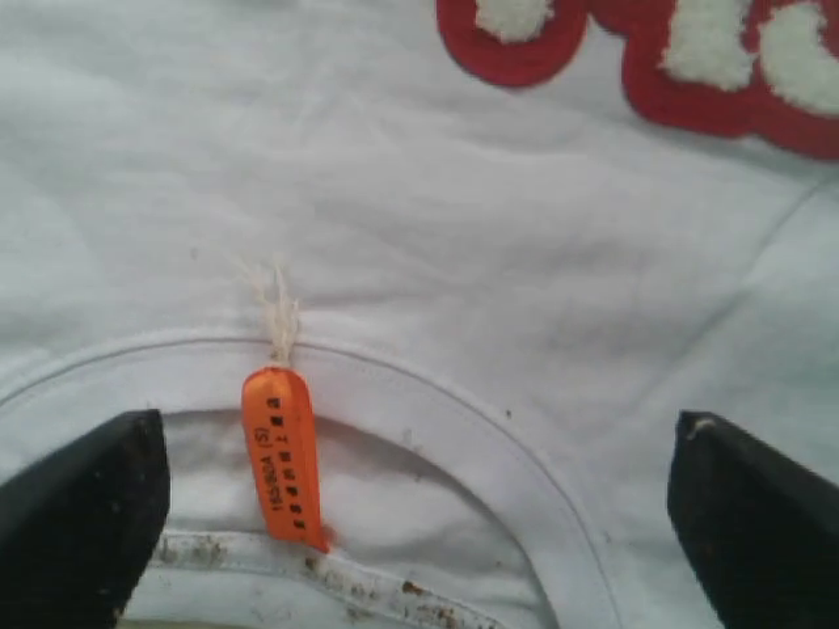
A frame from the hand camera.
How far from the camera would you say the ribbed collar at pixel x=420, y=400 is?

Approximately 0.169 meters.

